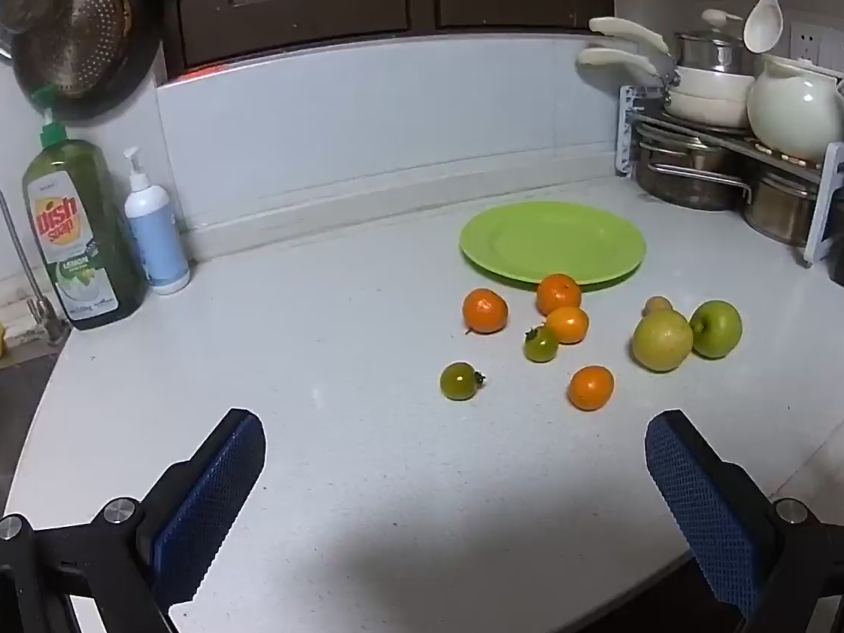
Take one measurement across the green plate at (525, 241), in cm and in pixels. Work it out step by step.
Real span ≈ 21.8 cm
Edge pixels: (459, 240), (644, 245)
Span in the image = √((644 − 459)² + (245 − 240)²) = 185 px
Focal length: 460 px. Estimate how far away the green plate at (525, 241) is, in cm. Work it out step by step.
Distance = focal length × real span / span in the image = 460 × 21.8 / 185 = 54.2 cm
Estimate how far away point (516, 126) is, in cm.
69.2
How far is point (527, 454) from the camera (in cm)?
29.2
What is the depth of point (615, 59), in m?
0.63
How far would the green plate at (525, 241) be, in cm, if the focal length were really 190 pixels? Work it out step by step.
Distance = focal length × real span / span in the image = 190 × 21.8 / 185 = 22.4 cm
